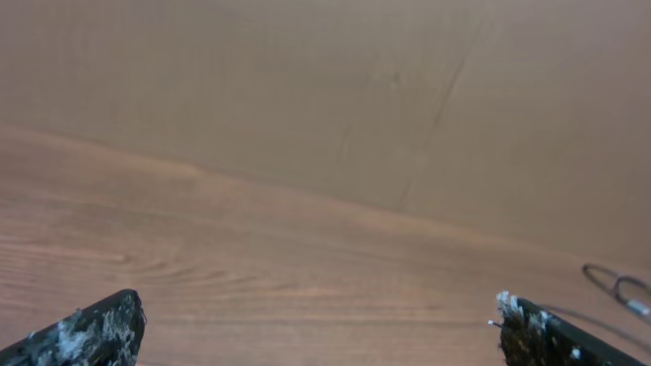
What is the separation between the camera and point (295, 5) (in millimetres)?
529

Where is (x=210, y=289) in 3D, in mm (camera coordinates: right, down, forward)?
(-117, 107, 375)

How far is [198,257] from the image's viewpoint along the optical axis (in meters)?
0.414

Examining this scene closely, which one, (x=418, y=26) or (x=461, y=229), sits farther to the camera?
(x=461, y=229)

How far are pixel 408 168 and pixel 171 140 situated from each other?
40.2 centimetres

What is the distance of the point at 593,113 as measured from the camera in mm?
660

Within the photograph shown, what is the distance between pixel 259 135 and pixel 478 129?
0.379 meters

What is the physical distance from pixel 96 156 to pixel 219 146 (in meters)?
0.176

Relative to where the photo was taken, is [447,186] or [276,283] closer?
[276,283]

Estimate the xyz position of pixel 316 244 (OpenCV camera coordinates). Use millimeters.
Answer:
(-13, 84, 508)

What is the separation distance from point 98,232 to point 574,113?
0.758m

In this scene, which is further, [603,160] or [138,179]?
[603,160]

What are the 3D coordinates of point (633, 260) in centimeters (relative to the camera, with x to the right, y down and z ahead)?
(70.7, 17.8, 83.7)

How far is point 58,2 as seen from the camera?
1.615 feet

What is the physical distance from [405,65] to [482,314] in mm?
381

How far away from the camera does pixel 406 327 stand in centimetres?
41.2

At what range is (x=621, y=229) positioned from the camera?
791 millimetres

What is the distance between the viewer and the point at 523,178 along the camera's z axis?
70.3 cm

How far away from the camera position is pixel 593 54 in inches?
24.11

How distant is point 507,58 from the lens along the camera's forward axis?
60.0 centimetres

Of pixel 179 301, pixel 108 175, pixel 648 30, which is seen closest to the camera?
pixel 179 301

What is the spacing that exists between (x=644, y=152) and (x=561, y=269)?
28.8cm

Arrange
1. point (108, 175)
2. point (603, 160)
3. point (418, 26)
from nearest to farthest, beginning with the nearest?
point (108, 175) → point (418, 26) → point (603, 160)
